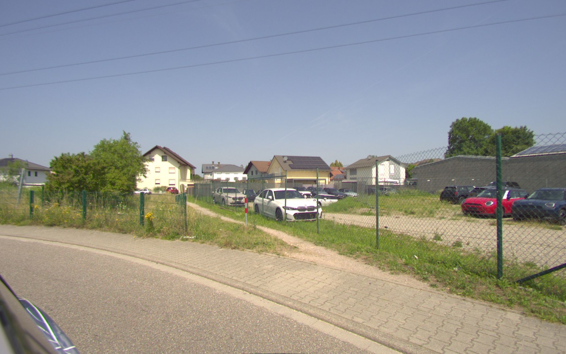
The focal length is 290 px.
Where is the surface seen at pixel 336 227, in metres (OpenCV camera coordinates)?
(1.97, 1.67, 9.95)

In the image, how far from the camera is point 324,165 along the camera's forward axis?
5570 cm

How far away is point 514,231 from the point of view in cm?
1019

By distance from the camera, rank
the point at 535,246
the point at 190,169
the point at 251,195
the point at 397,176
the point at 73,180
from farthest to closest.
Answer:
the point at 190,169
the point at 397,176
the point at 73,180
the point at 251,195
the point at 535,246

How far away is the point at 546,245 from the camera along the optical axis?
798cm

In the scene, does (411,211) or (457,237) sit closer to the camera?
(457,237)

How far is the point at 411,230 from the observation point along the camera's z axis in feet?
34.4

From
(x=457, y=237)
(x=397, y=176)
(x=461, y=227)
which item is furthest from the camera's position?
(x=397, y=176)

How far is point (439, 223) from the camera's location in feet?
41.3

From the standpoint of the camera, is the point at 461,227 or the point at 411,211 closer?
the point at 461,227

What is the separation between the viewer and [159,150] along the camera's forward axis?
6861 cm

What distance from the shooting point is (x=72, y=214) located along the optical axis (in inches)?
360

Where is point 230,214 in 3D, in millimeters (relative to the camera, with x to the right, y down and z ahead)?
(-2825, 2226, 17363)

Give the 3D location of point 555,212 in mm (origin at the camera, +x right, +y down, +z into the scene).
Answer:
(10978, 1402, 11676)

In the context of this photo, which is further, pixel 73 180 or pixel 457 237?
pixel 73 180

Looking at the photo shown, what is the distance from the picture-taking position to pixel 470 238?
29.1 ft

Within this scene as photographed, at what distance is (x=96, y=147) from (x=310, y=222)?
3355cm

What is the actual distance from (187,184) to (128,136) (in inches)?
758

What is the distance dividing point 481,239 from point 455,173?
118 feet

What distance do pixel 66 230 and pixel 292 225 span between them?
6.91 metres

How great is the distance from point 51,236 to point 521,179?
41.2 metres

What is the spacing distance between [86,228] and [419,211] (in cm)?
1631

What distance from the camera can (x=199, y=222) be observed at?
31.7ft
